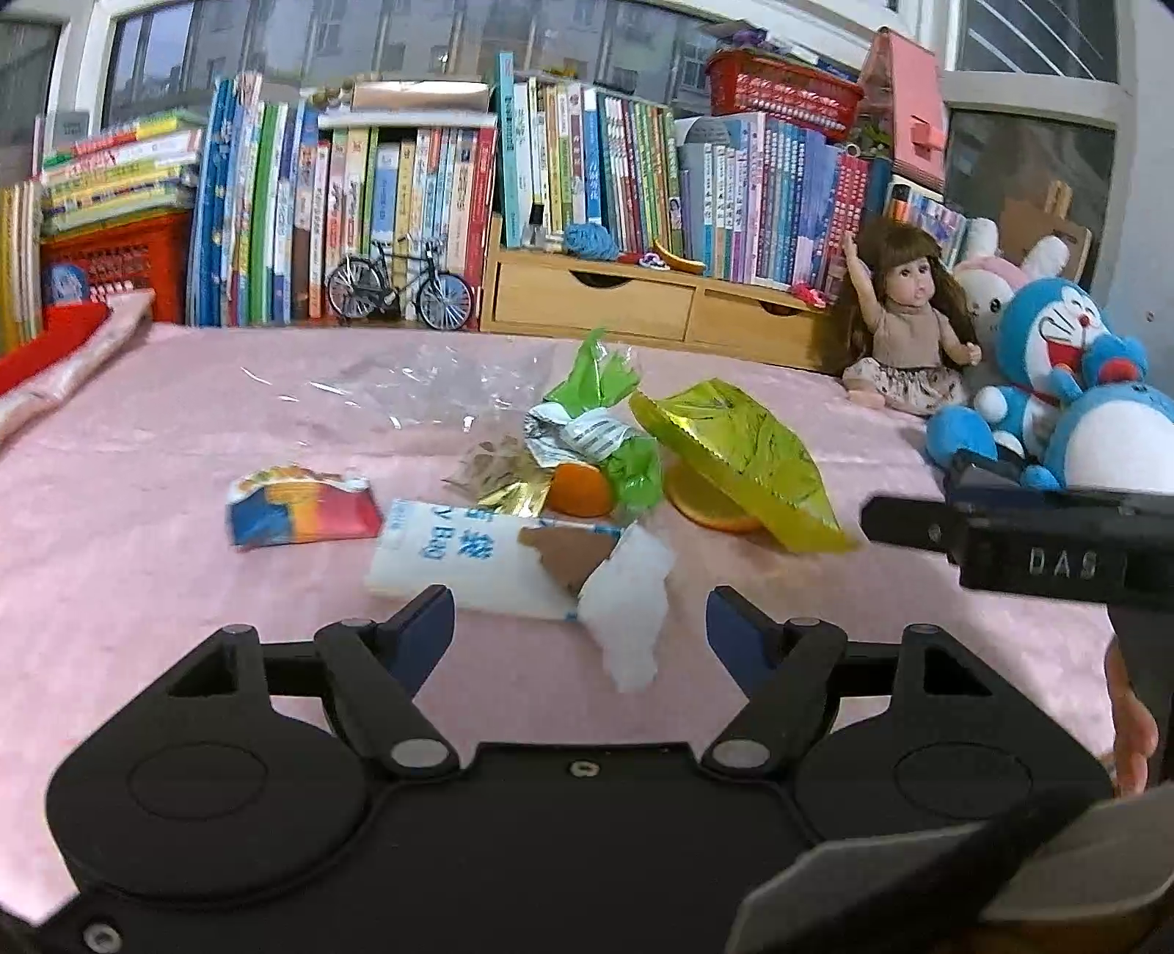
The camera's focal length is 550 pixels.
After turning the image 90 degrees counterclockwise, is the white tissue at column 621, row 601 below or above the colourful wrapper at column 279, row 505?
Above.
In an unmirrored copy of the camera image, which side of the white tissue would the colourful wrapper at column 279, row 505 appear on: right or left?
Left.
